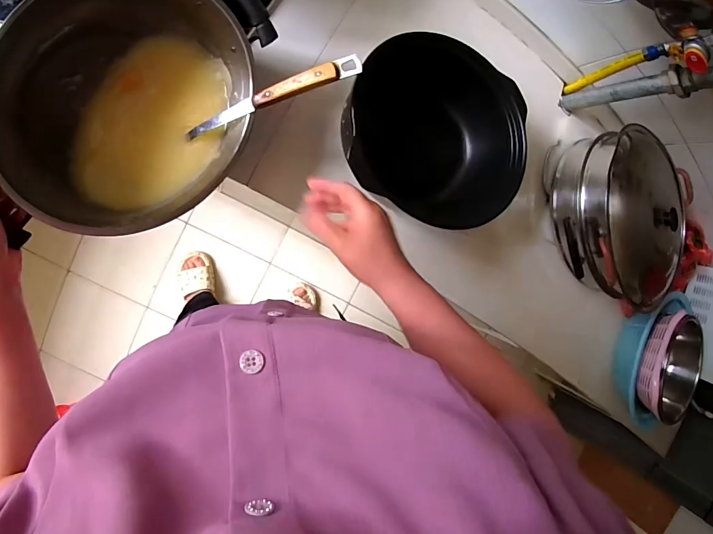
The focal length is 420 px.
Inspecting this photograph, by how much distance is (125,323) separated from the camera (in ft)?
3.767

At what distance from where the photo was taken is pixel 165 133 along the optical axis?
0.484m

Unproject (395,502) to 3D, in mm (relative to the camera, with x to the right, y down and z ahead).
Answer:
(24, 117, 187)

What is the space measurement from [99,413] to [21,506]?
8.3 cm

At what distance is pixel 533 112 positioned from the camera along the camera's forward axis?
750 mm

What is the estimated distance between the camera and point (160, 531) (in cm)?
15.1

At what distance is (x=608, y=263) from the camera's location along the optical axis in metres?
0.562

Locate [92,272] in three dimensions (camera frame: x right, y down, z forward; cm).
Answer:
(-78.8, -0.6, 107.9)

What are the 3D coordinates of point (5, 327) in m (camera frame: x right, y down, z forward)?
(-0.307, 0.043, 0.270)

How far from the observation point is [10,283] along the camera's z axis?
285 millimetres

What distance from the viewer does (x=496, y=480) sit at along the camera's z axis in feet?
0.618

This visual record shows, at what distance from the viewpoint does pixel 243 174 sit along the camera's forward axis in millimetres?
545

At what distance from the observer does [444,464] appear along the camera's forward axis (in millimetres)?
199
